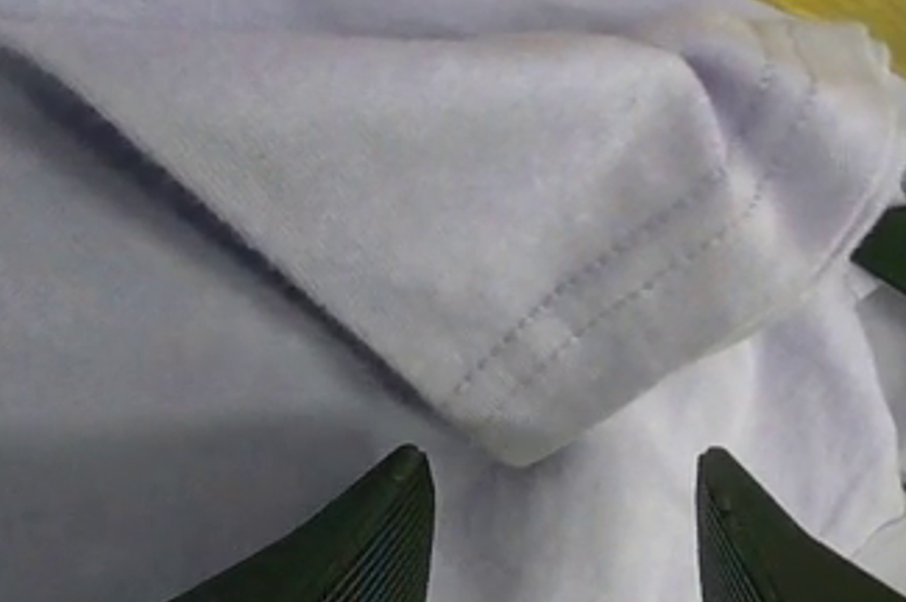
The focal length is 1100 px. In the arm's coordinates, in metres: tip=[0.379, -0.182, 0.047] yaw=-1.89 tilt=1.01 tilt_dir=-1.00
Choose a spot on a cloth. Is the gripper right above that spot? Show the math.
Cloth: at (196, 143)
Spot straight below the gripper: (498, 459)
Gap right in the picture ≈ -0.046 m
Gap up in the picture ≈ 0.045 m
Picture right, in the arm's axes = (cos(yaw), sin(yaw)) = (cos(-1.89), sin(-1.89)) = (-0.314, -0.949)
Picture up, in the arm's axes = (-sin(yaw), cos(yaw)) = (0.949, -0.314)
Move = gap right × picture right + gap up × picture up = -0.046 × (-0.314, -0.949) + 0.045 × (0.949, -0.314) = (0.057, 0.030) m
Target = tip + move = (0.379, -0.182) + (0.057, 0.030) = (0.436, -0.152) m
Distance to move = √(0.057² + 0.030²) = 0.064 m
Lined up (within 0.02 m)? 0.064 ≥ 0.02, so no
